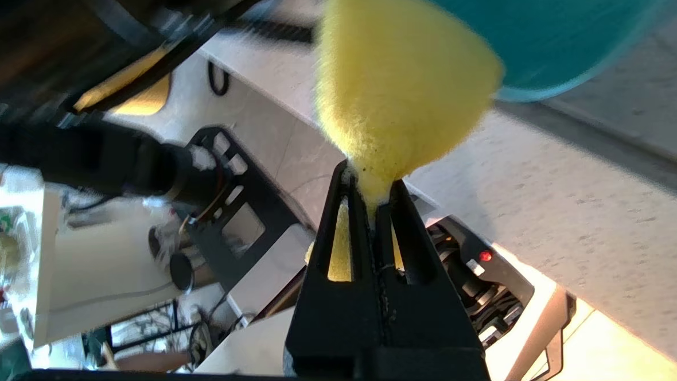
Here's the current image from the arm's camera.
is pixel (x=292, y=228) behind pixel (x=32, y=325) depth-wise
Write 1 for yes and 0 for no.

0

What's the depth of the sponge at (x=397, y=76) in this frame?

around 4.1 inches

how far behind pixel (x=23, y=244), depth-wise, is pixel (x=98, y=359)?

around 18.1 inches

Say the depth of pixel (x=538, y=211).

around 12.0 inches

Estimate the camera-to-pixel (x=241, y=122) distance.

around 73.4 inches

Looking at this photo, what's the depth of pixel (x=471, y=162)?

around 13.1 inches

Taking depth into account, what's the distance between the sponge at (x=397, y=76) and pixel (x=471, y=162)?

around 9.8 inches

